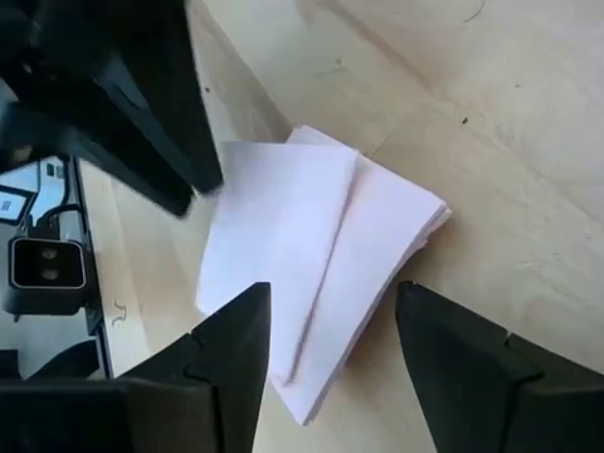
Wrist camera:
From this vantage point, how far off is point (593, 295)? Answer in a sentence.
Relative to the camera, point (593, 295) sits at a depth of 9.3 cm.
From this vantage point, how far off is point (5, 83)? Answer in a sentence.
Relative to the camera, point (5, 83) sits at a depth of 15.5 cm.
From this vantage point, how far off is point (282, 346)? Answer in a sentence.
Relative to the camera, point (282, 346) sits at a depth of 14.1 cm.
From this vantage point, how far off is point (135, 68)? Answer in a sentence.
Relative to the camera, point (135, 68) sits at a depth of 14.4 cm.
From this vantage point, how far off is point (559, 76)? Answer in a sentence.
Relative to the camera, point (559, 76) sits at a depth of 10.5 cm.
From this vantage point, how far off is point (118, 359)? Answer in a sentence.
Relative to the camera, point (118, 359) sits at a depth of 24.4 cm.
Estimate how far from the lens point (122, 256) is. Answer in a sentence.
Looking through the camera, point (122, 256) is about 26.2 cm away.
